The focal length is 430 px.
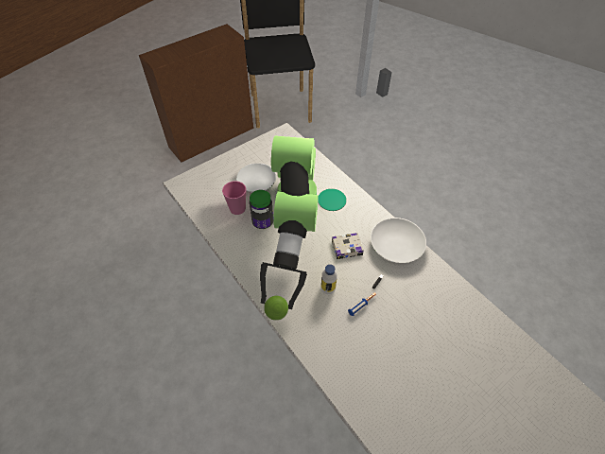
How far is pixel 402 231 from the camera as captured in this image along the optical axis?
4.770 feet

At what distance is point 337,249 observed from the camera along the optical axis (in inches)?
54.63

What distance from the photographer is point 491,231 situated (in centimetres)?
253.4

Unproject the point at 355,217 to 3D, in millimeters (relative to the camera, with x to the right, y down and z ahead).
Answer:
(188, -35, 1507)

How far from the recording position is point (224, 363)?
204.9 cm

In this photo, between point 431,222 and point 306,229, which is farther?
point 431,222

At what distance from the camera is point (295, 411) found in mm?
1918

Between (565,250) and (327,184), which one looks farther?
(565,250)

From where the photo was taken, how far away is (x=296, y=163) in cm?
124.5

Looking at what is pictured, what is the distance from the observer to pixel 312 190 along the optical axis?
1.535m

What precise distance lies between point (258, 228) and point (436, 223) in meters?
1.456

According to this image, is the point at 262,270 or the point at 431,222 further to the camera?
the point at 431,222

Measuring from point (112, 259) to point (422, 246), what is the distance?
1773 millimetres

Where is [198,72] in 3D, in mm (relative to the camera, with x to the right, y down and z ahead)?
(-605, -904, 2504)

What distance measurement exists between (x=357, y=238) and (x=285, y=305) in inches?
14.79

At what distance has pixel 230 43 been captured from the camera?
8.222 feet

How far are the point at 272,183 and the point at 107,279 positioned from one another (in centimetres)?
129.4
